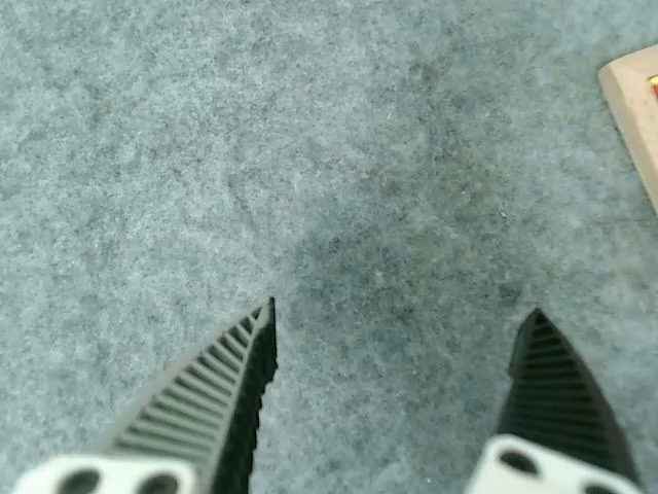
From the camera's viewpoint, the farther of the surface at (x=518, y=291) and the surface at (x=216, y=440) is the surface at (x=518, y=291).
The z-distance from the camera to the surface at (x=484, y=139) is 16 cm.
Subtracting the depth of the surface at (x=204, y=428) from that of the surface at (x=82, y=342) gives 8 cm.
Measured point to point, the surface at (x=216, y=440) and the surface at (x=484, y=139) are 13 cm apart.
As far as I can tell, the surface at (x=101, y=348) is 16 cm from the camera.
